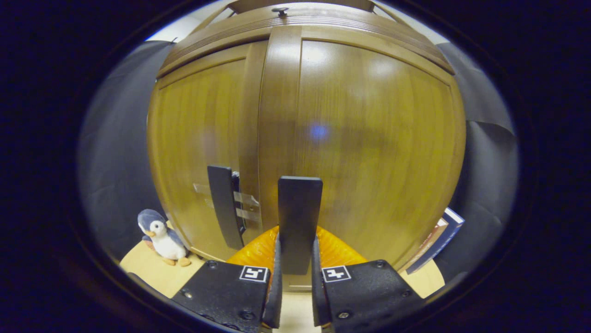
closer to camera: the spot at pixel (348,236) or the spot at pixel (341,94)? Return JSON. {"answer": "spot at pixel (341,94)"}
Report the point-to-point distance between the spot at pixel (323,129) and the spot at pixel (316,163). (in meters) Return JSON. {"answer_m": 0.04}
Please report the distance between the lens and the spot at pixel (254,128). (in meters) Return JSON. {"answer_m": 0.16}
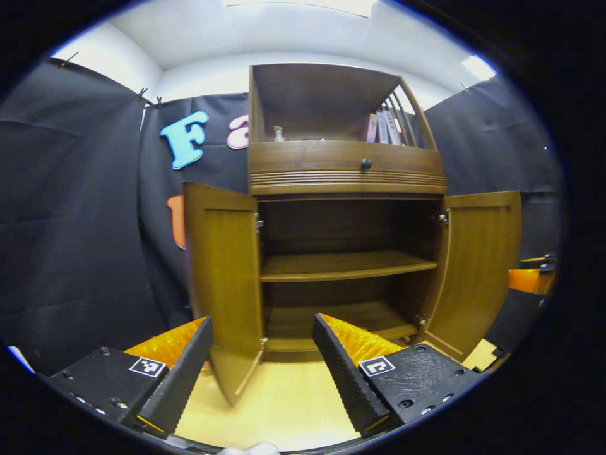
Report the point-to-point distance between the spot at pixel (102,196) and the spot at pixel (288,150). (in meters) Return JSON. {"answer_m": 0.75}
Please report the distance between the lens and the spot at pixel (288,150). (in meters) Return JSON. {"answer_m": 0.46}
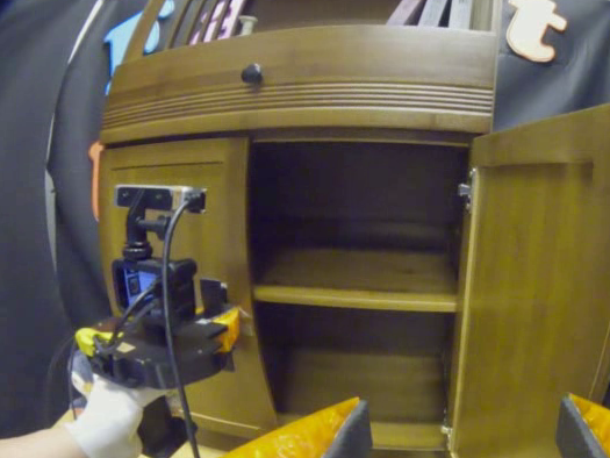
Report the point-to-point distance between the spot at pixel (295,9) and the spot at pixel (416,376). (in meters) Return JSON. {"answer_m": 1.01}
Please report the distance between the lens and the spot at pixel (353,371). (in meters) Return JSON. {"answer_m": 0.76}
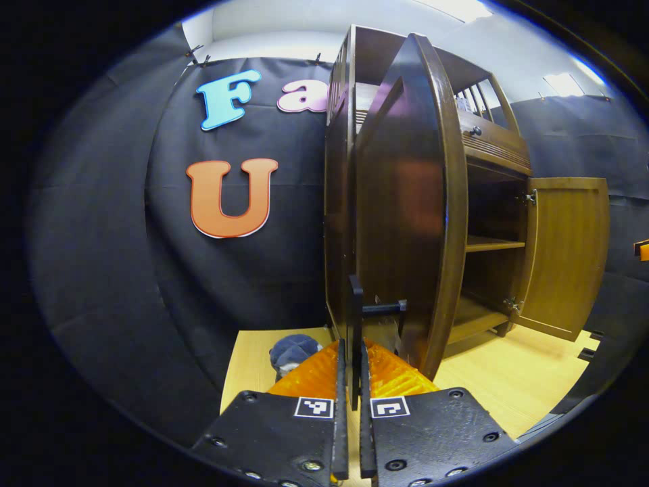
Report the point-to-point distance between the spot at pixel (404,377) and the spot at pixel (273,199). (in meters) Return JSON. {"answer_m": 0.71}
Please report the distance between the lens and the spot at pixel (410,101). (in meters) Return JSON. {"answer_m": 0.13}
